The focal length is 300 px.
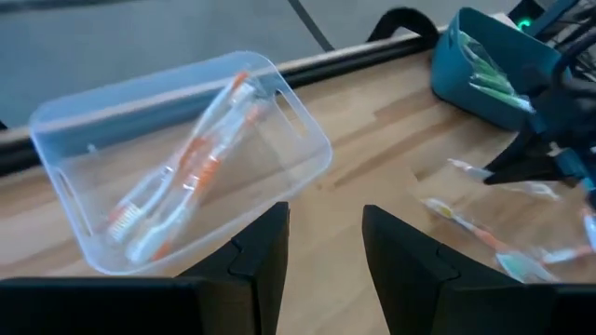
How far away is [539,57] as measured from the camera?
491mm

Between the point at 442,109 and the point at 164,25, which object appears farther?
the point at 164,25

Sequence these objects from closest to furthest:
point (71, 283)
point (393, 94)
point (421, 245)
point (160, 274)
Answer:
point (71, 283), point (421, 245), point (160, 274), point (393, 94)

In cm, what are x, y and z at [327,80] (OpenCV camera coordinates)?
(3.8, -12.4, 41.8)

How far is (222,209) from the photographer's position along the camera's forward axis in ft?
0.973

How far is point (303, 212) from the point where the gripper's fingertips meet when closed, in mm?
213

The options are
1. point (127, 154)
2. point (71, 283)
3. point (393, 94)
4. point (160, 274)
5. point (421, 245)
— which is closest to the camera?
point (71, 283)

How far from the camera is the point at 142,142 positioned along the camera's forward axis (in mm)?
299

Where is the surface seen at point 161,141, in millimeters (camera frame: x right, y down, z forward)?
(-141, -29, 306)

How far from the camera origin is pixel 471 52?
1.587 feet

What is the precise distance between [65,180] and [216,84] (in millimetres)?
158

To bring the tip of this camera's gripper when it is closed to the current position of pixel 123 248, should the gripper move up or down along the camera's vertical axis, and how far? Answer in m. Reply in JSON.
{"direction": "down", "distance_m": 0.041}

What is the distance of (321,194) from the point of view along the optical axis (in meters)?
0.337

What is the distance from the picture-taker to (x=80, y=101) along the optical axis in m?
0.229

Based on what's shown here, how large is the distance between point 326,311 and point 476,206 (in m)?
0.250

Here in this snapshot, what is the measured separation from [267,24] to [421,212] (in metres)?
1.639

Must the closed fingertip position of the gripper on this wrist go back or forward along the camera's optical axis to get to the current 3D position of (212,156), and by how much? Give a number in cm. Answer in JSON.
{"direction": "forward", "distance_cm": 16.7}

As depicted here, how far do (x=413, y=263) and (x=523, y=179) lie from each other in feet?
1.124

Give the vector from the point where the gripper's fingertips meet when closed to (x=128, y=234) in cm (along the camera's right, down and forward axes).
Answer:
(-14.4, 3.1, 12.4)

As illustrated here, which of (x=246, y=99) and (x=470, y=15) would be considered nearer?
(x=246, y=99)

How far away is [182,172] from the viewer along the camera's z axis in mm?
260

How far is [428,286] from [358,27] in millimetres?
2139

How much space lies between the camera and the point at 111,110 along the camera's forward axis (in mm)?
254

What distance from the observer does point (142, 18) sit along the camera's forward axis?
1.465 metres

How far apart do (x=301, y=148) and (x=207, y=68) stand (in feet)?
0.446

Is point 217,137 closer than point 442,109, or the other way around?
point 217,137

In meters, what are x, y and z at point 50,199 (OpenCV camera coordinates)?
(-0.215, 0.025, 0.257)
